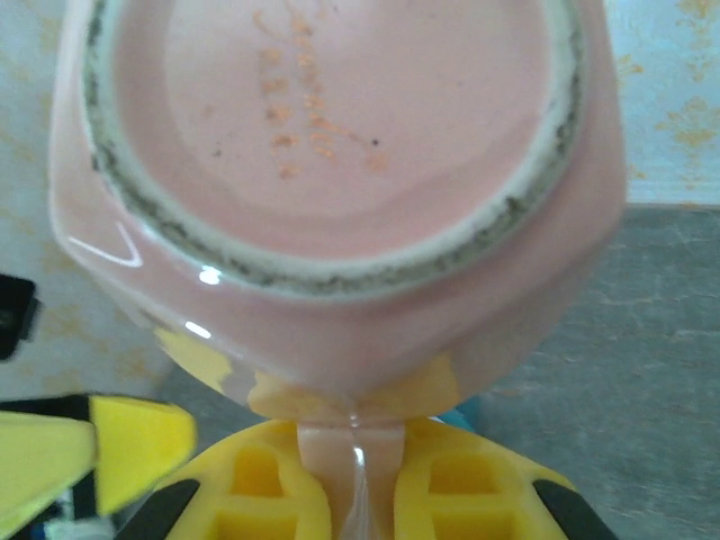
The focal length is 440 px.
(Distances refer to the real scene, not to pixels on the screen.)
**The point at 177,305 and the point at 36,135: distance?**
67 cm

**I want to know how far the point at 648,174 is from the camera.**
46 cm

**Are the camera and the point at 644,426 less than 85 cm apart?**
Yes

